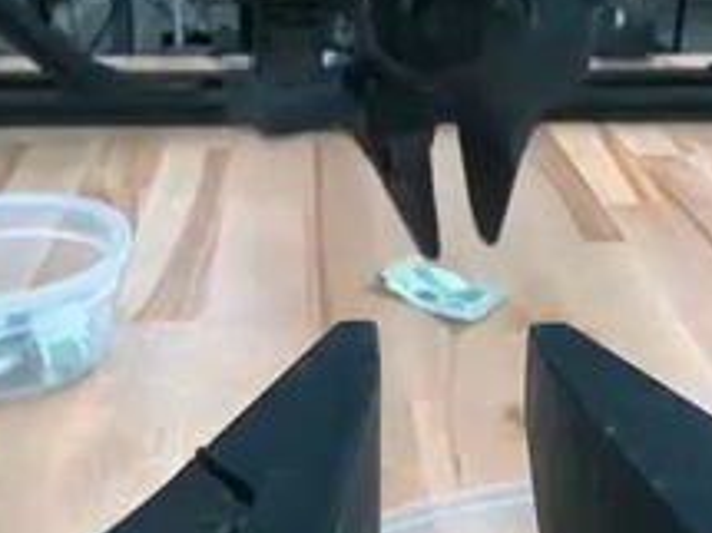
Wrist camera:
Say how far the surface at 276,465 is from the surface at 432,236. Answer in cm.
40 cm.

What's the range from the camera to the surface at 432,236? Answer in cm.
48 cm.

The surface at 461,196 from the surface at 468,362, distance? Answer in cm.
19 cm.

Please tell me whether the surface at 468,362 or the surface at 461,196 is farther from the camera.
The surface at 461,196.

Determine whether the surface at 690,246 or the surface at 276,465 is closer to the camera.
The surface at 276,465.

